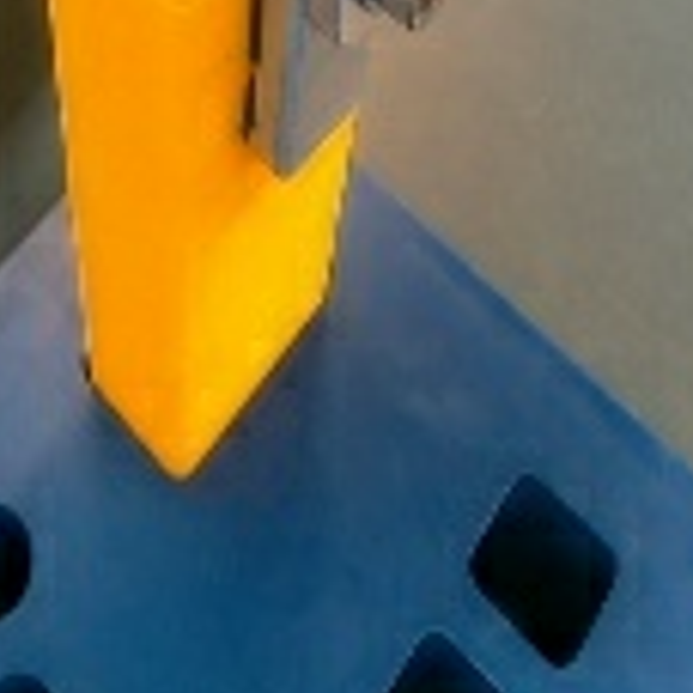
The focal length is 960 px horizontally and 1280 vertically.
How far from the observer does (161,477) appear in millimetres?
192

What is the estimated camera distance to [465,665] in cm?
19.0

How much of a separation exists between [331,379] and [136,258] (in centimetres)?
6.1

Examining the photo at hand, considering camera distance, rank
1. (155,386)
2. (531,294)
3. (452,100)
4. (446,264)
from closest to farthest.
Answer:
(155,386) < (446,264) < (531,294) < (452,100)

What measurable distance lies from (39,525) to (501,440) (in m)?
0.095

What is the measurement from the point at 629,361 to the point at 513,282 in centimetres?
3.4

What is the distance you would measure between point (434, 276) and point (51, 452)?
0.289 ft

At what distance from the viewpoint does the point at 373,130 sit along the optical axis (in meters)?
0.291

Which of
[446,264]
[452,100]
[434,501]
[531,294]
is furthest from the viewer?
[452,100]

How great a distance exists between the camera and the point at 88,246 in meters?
0.164

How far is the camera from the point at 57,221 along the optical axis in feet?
0.690

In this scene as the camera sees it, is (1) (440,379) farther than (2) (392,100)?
No

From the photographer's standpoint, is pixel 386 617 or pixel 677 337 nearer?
pixel 386 617

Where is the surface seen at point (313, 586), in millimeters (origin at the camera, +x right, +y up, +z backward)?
(-7, -35, -188)

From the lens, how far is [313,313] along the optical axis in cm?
20.8

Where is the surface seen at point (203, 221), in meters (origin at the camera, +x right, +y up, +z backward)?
(-0.022, 0.014, -0.146)

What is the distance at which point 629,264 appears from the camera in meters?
0.286

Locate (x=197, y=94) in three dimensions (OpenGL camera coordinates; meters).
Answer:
(-0.020, 0.026, -0.127)

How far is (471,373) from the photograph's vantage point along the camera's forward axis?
8.25 inches

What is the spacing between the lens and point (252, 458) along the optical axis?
0.643ft

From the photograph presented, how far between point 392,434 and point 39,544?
2.88 inches

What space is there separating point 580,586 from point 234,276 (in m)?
0.093

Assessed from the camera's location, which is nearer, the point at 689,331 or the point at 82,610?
the point at 82,610
